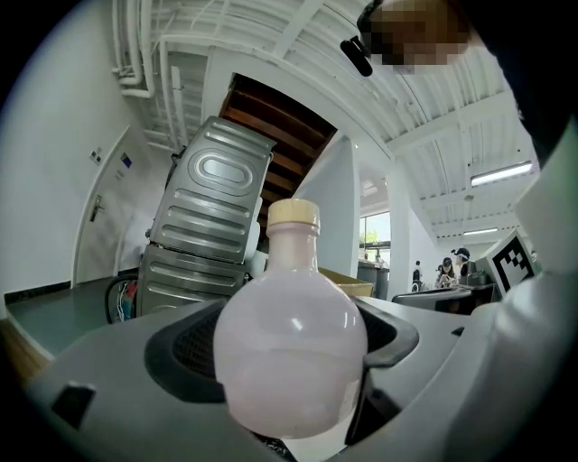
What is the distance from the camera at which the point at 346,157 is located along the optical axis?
133.1 centimetres

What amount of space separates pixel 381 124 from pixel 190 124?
267.9cm

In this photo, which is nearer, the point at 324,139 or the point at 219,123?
the point at 219,123

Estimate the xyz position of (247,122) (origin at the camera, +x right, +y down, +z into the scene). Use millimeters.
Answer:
(-453, -1174, 1191)

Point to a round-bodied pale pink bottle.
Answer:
(292,339)

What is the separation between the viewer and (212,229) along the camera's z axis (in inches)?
23.79

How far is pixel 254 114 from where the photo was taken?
1206 millimetres

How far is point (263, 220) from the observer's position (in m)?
2.330

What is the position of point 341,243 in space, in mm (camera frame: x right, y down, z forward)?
(456, 99, 1143)

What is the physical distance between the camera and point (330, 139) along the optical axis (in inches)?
55.63

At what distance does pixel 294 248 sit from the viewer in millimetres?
80

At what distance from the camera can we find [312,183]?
1.803 m

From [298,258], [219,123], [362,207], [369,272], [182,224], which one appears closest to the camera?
[298,258]

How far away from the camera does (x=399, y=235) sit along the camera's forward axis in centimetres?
139.5

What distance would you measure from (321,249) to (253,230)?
81.7 cm

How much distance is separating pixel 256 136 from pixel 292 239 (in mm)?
954

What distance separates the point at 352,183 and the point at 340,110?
0.750m

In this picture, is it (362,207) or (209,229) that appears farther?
(362,207)
